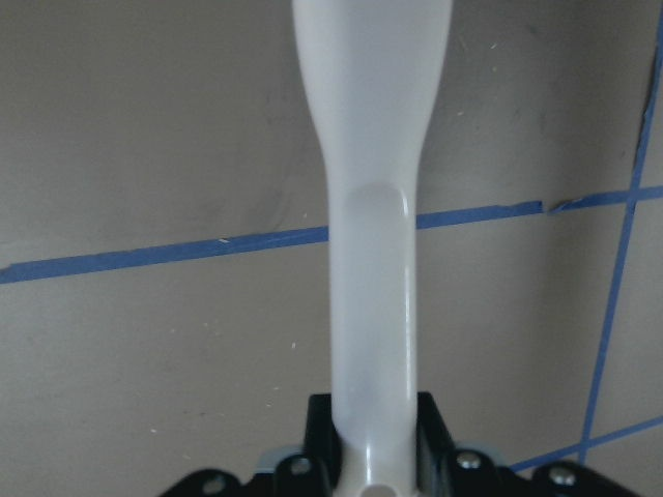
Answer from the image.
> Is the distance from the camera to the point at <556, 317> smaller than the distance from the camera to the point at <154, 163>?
no
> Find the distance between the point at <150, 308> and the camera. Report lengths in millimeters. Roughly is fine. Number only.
269
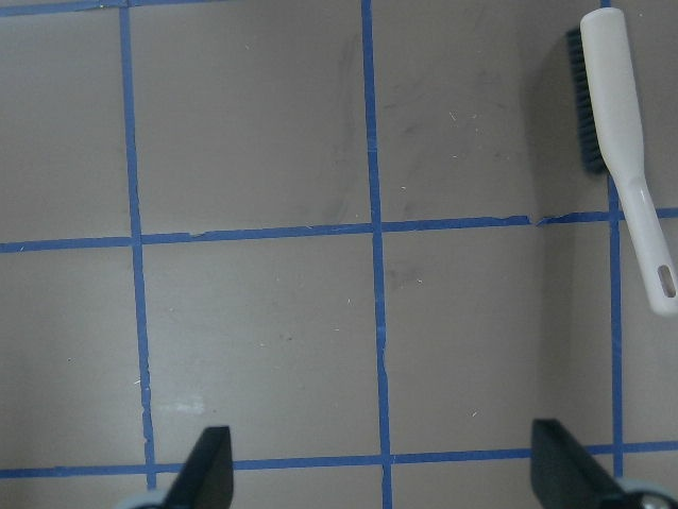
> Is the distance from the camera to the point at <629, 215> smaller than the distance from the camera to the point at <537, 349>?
yes
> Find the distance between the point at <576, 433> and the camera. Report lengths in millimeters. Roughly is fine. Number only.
500
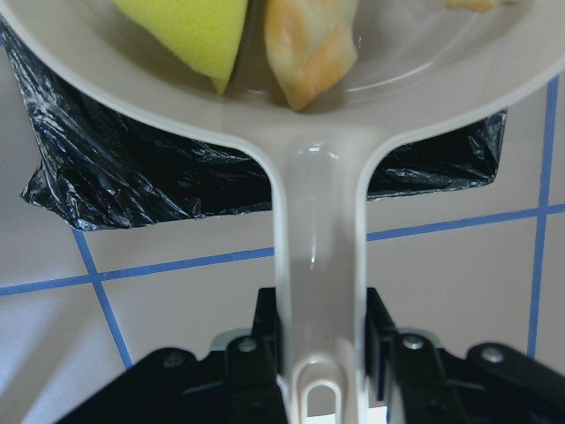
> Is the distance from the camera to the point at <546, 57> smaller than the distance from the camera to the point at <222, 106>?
yes
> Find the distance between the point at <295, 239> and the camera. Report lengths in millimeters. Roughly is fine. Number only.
138
